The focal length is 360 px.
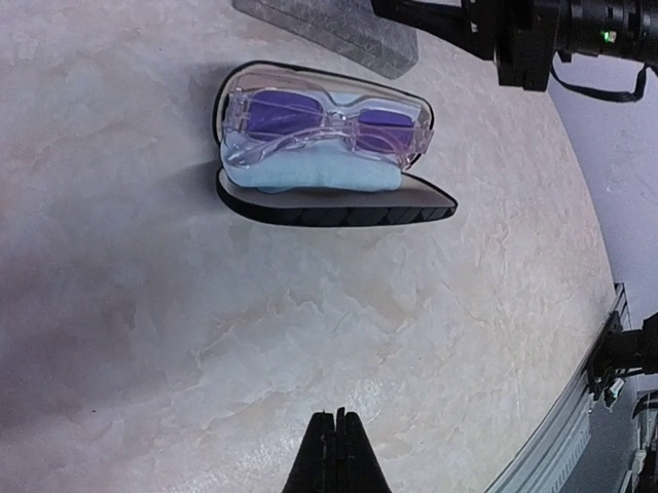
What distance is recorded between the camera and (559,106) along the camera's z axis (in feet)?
1.982

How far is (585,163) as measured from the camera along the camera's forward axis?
598mm

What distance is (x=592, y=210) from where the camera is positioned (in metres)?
0.542

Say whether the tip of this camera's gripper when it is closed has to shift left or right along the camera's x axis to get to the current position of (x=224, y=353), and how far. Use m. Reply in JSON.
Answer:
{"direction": "left", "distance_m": 0.057}

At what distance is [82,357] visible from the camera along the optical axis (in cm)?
14.3

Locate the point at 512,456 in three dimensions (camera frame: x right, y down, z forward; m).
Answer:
(0.181, 0.208, 0.287)

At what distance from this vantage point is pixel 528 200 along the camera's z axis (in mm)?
393

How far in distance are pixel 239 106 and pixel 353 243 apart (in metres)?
0.114

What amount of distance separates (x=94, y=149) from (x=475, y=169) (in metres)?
0.327

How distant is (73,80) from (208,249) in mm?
135

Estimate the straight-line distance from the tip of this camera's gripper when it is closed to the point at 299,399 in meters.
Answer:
0.111

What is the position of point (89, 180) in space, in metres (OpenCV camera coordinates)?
(-0.128, -0.035, 0.162)

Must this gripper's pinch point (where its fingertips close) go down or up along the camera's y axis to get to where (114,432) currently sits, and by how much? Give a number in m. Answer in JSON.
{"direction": "down", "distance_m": 0.041}

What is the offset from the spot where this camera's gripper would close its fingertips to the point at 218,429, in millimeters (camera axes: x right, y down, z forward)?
(-60, 46, 75)

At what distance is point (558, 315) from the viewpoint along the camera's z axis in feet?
1.251

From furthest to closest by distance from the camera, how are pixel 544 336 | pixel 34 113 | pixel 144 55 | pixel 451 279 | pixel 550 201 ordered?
pixel 550 201 > pixel 544 336 > pixel 451 279 > pixel 144 55 > pixel 34 113

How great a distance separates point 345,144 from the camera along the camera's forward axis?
23.2 cm

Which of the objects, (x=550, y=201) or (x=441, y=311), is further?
(x=550, y=201)

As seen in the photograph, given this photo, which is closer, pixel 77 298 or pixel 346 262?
pixel 77 298

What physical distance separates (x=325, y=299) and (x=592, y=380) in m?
0.451

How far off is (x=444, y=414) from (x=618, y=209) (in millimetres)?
614

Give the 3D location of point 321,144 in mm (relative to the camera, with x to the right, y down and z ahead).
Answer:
(-6, -65, 225)

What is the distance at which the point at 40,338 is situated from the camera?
5.23 inches

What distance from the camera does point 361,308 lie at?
0.764 ft

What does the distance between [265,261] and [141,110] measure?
11.8 centimetres

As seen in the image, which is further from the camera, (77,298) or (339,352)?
(339,352)

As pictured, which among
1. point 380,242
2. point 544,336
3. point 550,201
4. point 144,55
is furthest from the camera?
point 550,201
